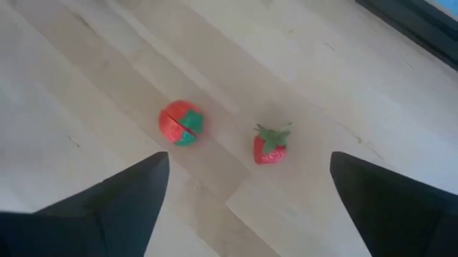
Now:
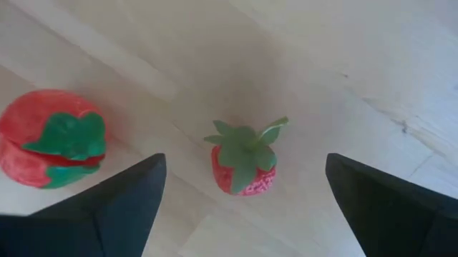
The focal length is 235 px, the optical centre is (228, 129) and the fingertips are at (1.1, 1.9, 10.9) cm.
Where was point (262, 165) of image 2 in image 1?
[279, 143]
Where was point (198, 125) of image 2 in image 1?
[246, 127]
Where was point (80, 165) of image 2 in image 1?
[193, 135]
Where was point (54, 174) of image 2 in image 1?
[184, 136]
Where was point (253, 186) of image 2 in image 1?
[273, 155]
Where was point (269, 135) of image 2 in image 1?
[283, 131]
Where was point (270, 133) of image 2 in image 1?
[284, 130]
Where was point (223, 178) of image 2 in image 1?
[259, 149]
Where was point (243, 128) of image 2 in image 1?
[271, 130]
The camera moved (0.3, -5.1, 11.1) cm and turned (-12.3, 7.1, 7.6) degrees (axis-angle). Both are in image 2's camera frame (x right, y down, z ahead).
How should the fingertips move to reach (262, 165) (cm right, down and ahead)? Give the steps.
Match in image 1: (279, 143)
Lens distortion: small
Without the rotation = (279, 143) rotated by (12.3, -7.1, -7.6) degrees = (248, 88)
Parallax in y = 88 - 165 = -77 px
Pixels from centre = 88 - 129 = -41 px
Depth = (focal length · move down - pixels from centre · move ahead) / parallax = (235 · (-5.1) - (-41) · 11.1) / (-77) = (-1198.5 - (-455.1)) / (-77) = -743.4 / (-77) = 9.7 cm
Right of the camera = (x - centre x) · depth / focal length = (262 - 228) · 9.7 / 235 = 1.4 cm
Down from the camera = (y - centre y) · depth / focal length = (165 - 129) · 9.7 / 235 = 1.5 cm
From the fingertips = (right, down, depth) - fingertips = (1.4, 1.5, 9.7) - (1.1, 1.9, 10.9) = (0.3, -0.4, -1.2) cm
Would closing now pinch that exact spot? yes
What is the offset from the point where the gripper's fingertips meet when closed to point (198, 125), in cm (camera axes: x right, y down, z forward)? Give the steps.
Match in image 1: (246, 127)
Lens distortion: small
Without the rotation = (246, 127) rotated by (12.3, -7.1, -7.6) degrees = (213, 75)
Parallax in y = 75 - 125 = -50 px
Pixels from centre = 75 - 129 = -54 px
Depth = (focal length · move down - pixels from centre · move ahead) / parallax = (235 · (-5.1) - (-54) · 11.1) / (-50) = (-1198.5 - (-599.4)) / (-50) = -599.1 / (-50) = 12.0 cm
Right of the camera = (x - centre x) · depth / focal length = (198 - 228) · 12.0 / 235 = -1.5 cm
Down from the camera = (y - centre y) · depth / focal length = (125 - 129) · 12.0 / 235 = -0.2 cm
From the fingertips = (right, down, depth) - fingertips = (-1.5, -0.2, 12.0) - (1.1, 1.9, 10.9) = (-2.6, -2.1, 1.1) cm
Would closing now pinch that exact spot? no
